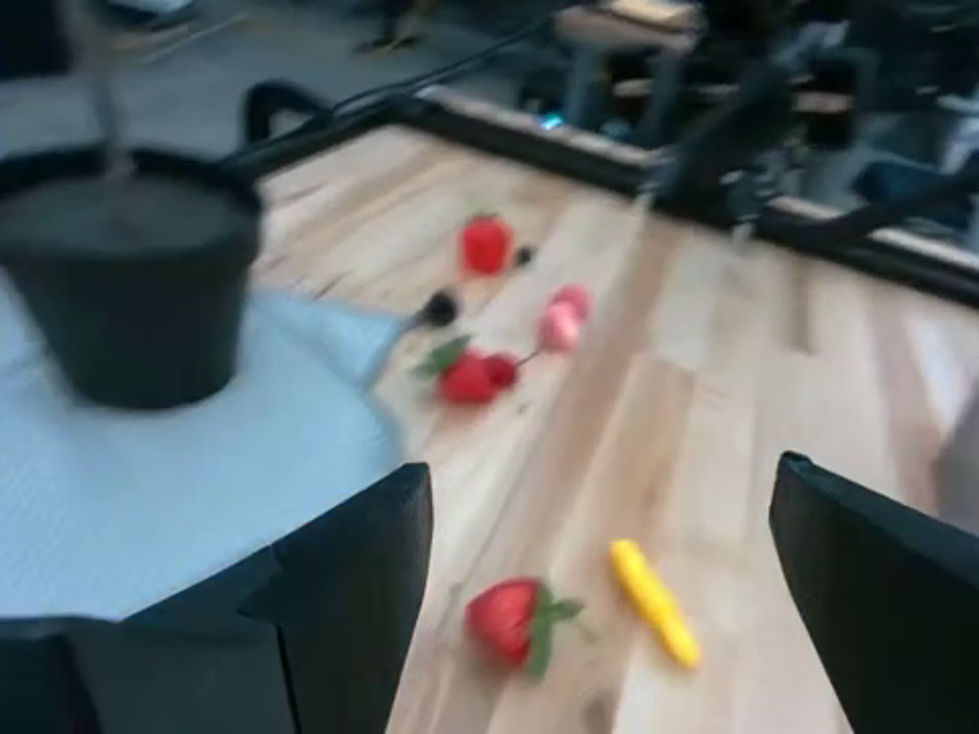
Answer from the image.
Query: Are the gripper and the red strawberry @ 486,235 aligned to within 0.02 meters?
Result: No
